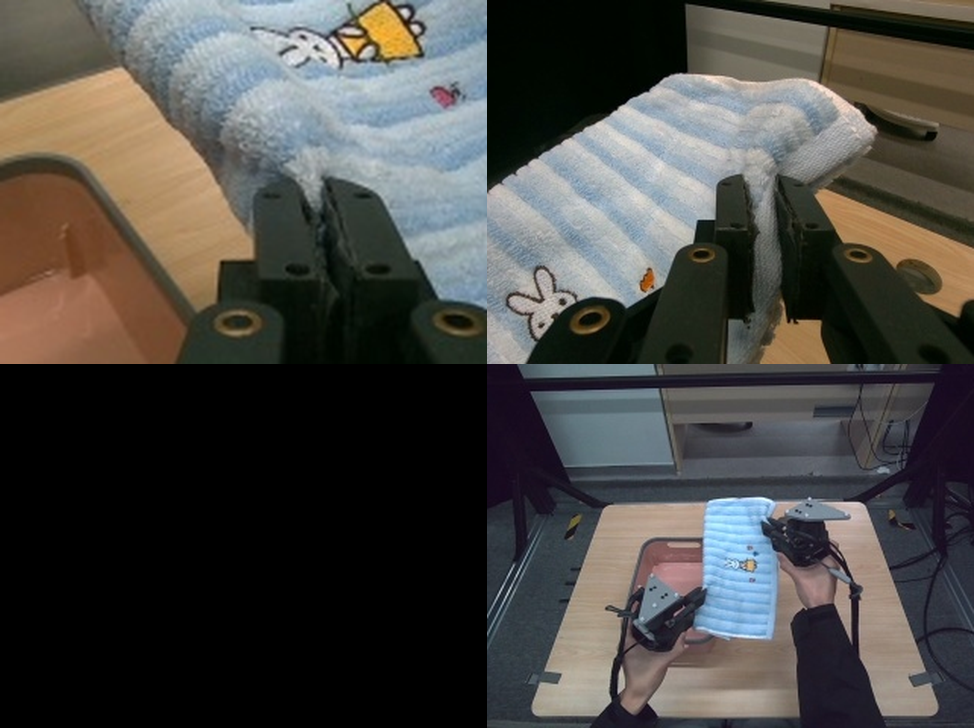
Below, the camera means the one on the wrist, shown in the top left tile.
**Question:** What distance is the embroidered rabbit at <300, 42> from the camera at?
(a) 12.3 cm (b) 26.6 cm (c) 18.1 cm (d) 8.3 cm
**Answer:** (c)

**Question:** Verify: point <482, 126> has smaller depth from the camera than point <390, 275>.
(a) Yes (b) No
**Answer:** (b)

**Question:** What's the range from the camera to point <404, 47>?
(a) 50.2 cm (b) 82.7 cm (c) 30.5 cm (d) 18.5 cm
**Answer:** (d)

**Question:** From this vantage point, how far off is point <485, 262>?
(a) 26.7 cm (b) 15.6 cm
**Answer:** (b)

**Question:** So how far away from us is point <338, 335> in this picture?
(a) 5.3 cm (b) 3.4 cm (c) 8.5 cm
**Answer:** (c)

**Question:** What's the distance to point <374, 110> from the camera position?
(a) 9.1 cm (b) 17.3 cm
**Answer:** (b)

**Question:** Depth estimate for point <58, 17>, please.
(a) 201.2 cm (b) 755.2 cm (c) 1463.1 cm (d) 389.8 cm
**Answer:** (a)

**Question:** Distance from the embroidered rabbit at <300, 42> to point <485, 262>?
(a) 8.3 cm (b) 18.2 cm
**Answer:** (a)

